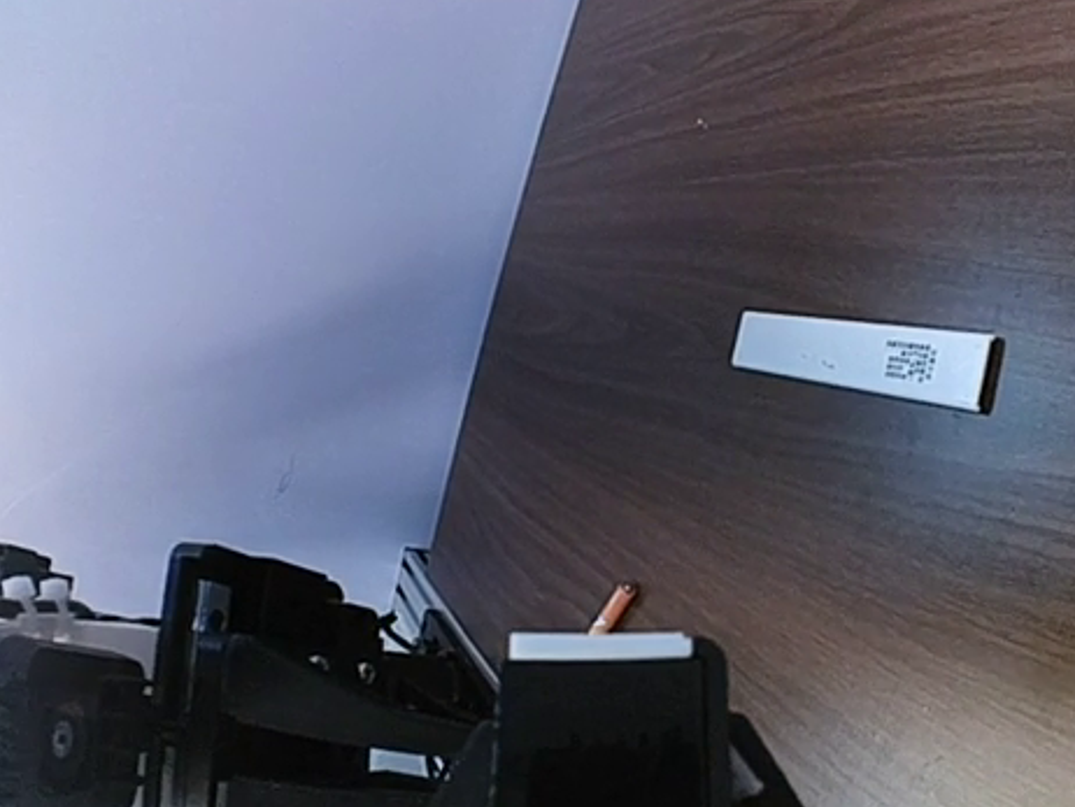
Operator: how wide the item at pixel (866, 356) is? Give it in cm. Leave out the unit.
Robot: 2.9
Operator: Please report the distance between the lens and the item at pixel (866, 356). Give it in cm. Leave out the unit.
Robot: 31.7
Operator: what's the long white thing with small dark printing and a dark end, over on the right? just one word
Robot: box
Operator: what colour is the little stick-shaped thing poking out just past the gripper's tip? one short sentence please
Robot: it's orange-brown.
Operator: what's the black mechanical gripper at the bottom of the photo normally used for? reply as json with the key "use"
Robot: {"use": "gripping and picking up objects"}
